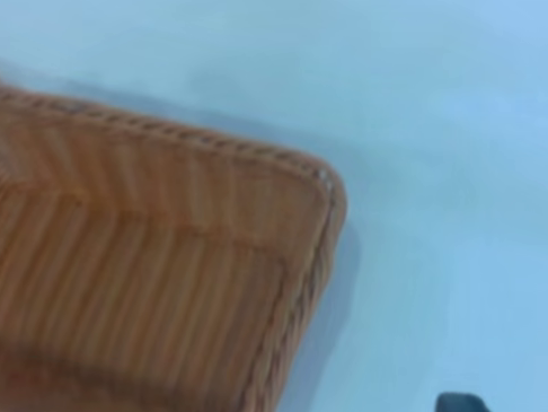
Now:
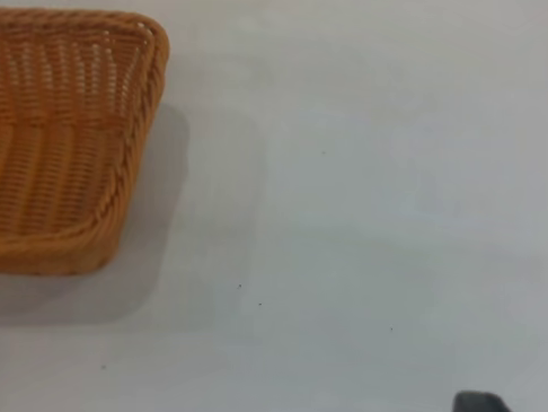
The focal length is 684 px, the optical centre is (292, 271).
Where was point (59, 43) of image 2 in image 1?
[226, 170]
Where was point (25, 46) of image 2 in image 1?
[191, 165]
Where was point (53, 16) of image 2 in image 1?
[223, 144]
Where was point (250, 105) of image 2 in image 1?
[441, 235]
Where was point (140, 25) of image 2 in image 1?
[319, 173]
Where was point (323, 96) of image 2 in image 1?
[536, 236]
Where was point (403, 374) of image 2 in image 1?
out of view
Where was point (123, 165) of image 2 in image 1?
[266, 375]
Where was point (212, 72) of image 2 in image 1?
[404, 180]
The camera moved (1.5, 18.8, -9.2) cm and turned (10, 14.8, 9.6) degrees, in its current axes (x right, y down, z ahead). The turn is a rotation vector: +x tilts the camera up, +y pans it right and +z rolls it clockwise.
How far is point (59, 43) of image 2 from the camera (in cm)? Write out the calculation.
Same point in image 1: (226, 170)
Lens distortion: small
Corrected for the turn = (226, 170) rotated by (-10, -14.8, -9.6) degrees = (34, 316)
Shift in y = 316 - 43 = 273 px
Pixels from centre = 316 - 271 = 45 px
Depth = (focal length · move down - pixels from centre · move ahead) / shift = (684 · 18.8 - 45 · (-9.2)) / 273 = (12859.2 - (-414)) / 273 = 13273.2 / 273 = 48.6 cm
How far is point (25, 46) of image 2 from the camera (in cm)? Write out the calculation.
Same point in image 1: (191, 165)
Lens distortion: small
Corrected for the turn = (191, 165) rotated by (-10, -14.8, -9.6) degrees = (-6, 317)
Shift in y = 317 - 46 = 271 px
Pixels from centre = 317 - 271 = 46 px
Depth = (focal length · move down - pixels from centre · move ahead) / shift = (684 · 18.8 - 46 · (-9.2)) / 271 = (12859.2 - (-423.2)) / 271 = 13282.4 / 271 = 49.0 cm
